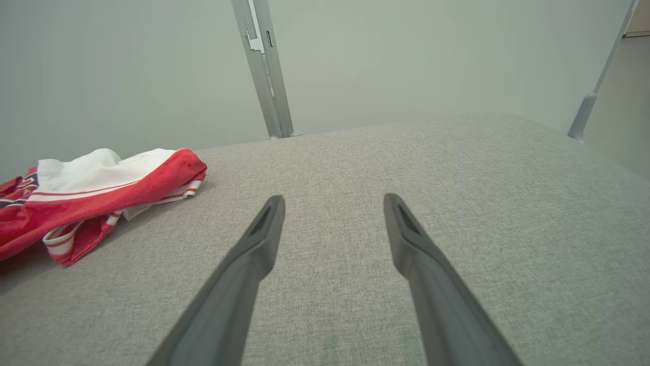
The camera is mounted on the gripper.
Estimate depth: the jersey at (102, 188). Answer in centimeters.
26.3 cm, roughly.
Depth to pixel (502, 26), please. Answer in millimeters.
624 mm from the camera.
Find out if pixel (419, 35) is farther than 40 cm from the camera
Yes.
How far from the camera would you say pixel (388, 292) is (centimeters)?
The depth is 17.7 cm.
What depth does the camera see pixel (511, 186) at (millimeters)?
Approximately 254 mm.
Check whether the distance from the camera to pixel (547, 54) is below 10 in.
No.
